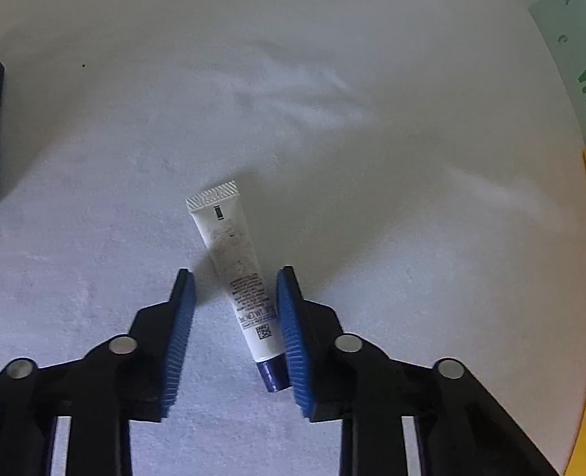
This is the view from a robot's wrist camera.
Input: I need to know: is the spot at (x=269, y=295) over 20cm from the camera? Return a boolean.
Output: False
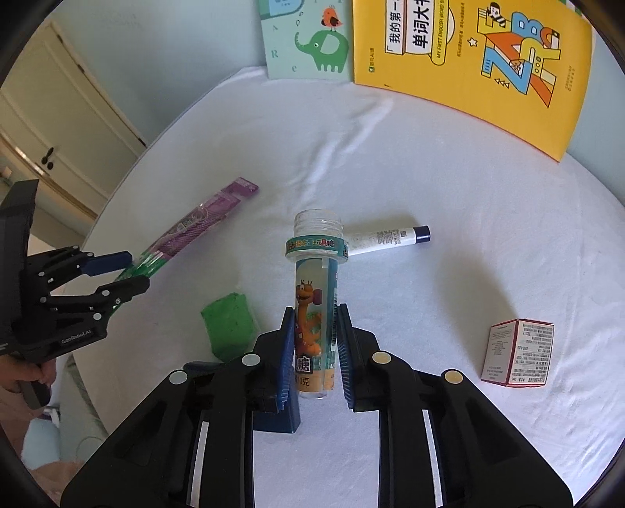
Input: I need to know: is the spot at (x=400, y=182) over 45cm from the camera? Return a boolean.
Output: False
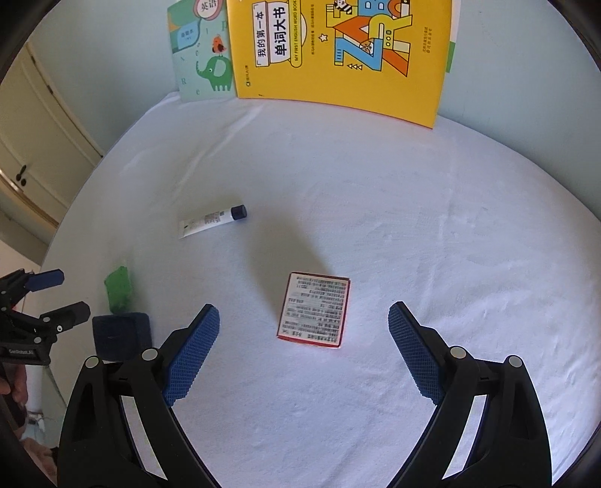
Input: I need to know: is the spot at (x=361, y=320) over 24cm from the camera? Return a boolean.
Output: False
